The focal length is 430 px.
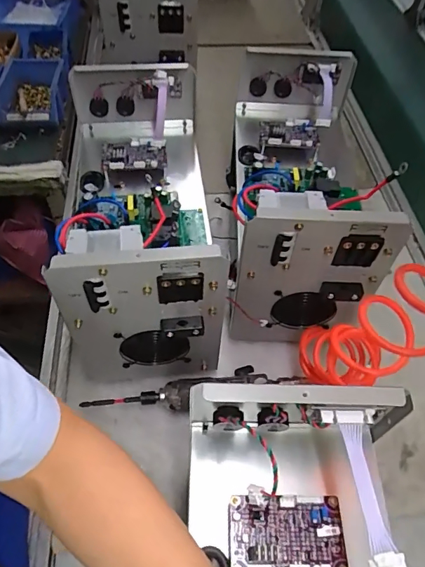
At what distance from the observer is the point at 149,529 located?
0.287 m

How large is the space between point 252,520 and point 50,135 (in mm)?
828

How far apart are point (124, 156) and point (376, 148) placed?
63.3 centimetres

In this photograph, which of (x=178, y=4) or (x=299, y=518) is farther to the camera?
(x=178, y=4)

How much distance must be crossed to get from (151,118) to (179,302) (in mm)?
354

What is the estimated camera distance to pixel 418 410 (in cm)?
62.2

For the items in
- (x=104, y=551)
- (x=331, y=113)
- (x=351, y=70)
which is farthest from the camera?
(x=331, y=113)

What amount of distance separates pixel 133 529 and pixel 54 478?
0.063 metres

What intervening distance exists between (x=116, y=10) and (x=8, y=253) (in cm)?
55.0

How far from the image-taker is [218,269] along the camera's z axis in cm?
43.5

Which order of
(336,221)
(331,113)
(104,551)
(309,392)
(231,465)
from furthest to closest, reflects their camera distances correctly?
(331,113) → (231,465) → (336,221) → (309,392) → (104,551)

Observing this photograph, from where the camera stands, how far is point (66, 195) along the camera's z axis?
0.873m

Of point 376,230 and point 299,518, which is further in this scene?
point 376,230

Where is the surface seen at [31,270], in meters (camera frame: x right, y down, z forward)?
(-0.424, -0.030, 1.009)

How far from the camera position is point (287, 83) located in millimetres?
682

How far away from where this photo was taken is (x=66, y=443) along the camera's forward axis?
0.986 ft

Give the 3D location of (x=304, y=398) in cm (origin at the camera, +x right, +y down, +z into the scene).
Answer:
(7.2, 9.1, 33.8)

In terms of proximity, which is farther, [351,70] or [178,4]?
[178,4]

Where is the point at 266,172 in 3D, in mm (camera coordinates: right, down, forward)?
(74, -151, 587)

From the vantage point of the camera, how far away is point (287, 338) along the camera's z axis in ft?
2.142

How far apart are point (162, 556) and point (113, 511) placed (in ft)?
0.140

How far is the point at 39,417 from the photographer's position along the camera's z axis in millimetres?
283

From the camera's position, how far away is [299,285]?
544mm
